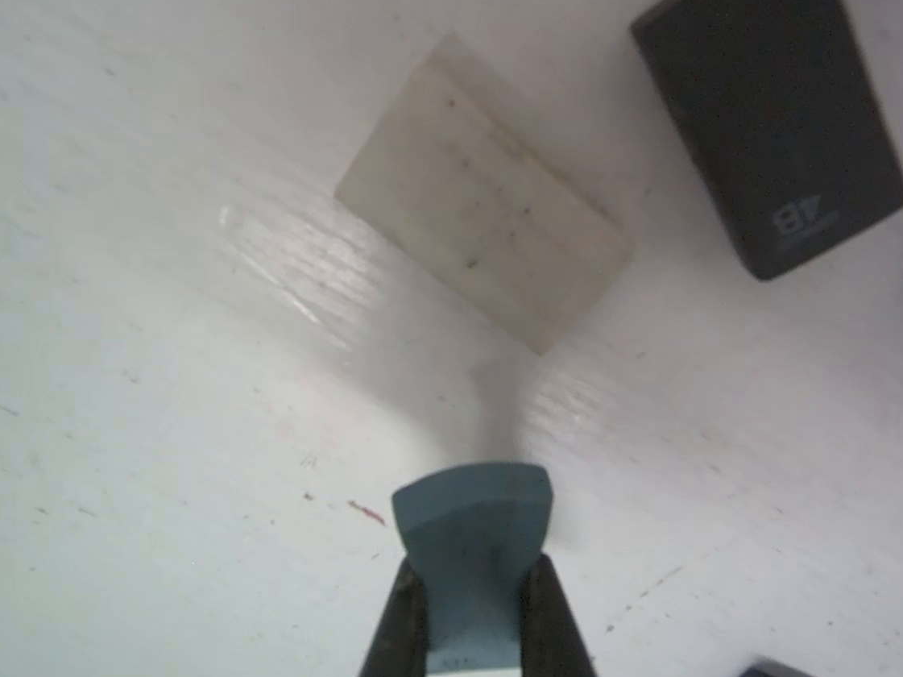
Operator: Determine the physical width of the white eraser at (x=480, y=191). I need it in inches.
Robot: 1.2 in.
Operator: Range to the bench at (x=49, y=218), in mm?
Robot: 97 mm.
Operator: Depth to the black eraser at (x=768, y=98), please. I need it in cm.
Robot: 7.9 cm.
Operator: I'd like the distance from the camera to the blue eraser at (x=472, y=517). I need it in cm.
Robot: 8.6 cm.
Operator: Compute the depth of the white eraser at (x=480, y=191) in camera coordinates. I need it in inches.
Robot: 3.3 in.
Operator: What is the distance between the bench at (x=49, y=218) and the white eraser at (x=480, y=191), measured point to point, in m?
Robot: 0.078 m.
